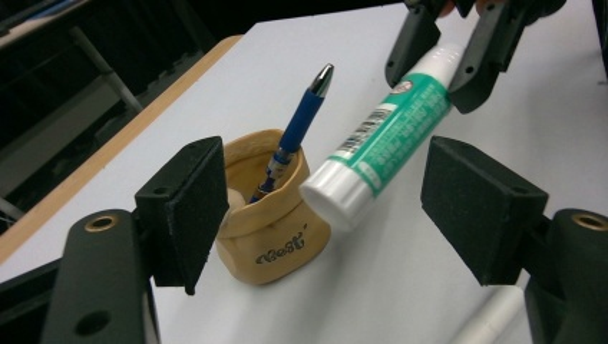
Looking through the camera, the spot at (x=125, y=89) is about 1.65 m away.
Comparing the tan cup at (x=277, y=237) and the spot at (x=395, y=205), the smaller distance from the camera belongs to the tan cup at (x=277, y=237).
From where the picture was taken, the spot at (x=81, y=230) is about 0.07 m away.
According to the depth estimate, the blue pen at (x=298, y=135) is 0.18 m from the camera.
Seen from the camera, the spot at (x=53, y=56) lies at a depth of 1.68 m.
